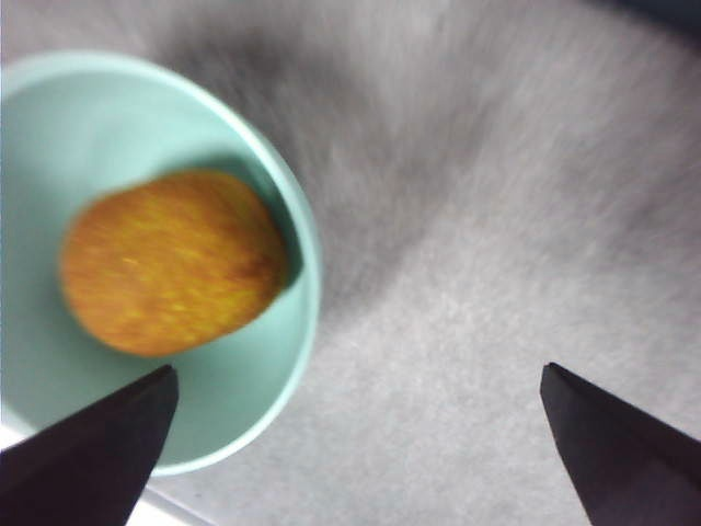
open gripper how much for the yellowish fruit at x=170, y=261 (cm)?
6.8 cm

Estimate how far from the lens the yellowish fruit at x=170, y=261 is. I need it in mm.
145 mm

